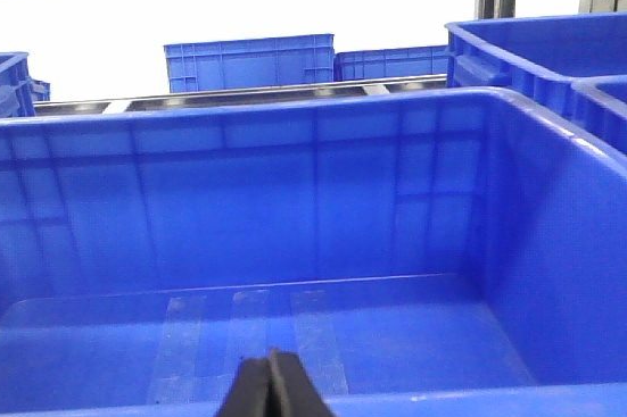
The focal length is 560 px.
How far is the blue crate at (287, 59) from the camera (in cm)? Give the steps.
True size ~ 43.1 cm
Edges: (167, 69), (332, 57)
Size in pixels = sqrt((332 - 167)**2 + (69 - 57)**2) = 165 px
Distance from the camera = focal length * true size / size in pixels = 560 * 43.1 / 165 = 146.3 cm
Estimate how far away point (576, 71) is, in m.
0.73
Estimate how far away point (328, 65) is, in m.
1.49
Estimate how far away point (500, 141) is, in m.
0.41
